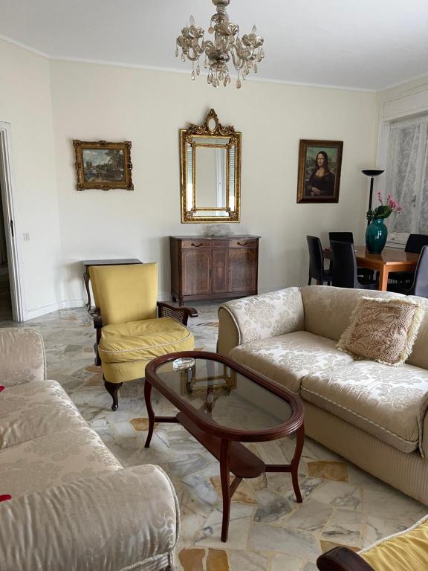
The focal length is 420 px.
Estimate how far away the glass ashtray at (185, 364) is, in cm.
257.8
